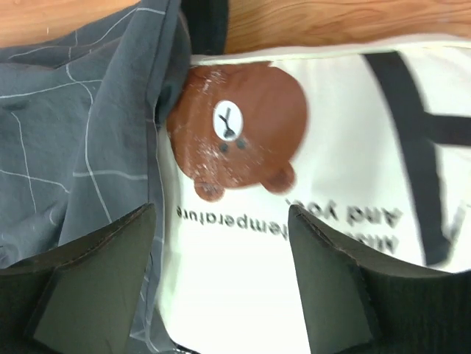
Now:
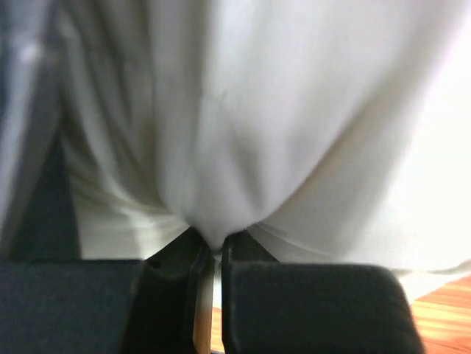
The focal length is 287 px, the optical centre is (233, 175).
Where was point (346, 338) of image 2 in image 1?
on the gripper
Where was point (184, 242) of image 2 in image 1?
on the gripper
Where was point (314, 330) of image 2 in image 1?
on the gripper
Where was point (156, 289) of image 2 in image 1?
on the gripper
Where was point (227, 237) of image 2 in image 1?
on the gripper
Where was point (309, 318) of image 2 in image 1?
on the gripper
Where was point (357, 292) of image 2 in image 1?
on the gripper
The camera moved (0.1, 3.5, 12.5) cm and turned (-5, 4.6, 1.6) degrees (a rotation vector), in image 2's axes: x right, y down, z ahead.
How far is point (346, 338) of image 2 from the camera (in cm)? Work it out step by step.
Match in image 1: it moves with the camera, so can't triangulate
Depth ≈ 2.9 cm
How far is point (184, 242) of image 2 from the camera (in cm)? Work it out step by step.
Match in image 1: it moves with the camera, so can't triangulate
Depth ≈ 9.4 cm
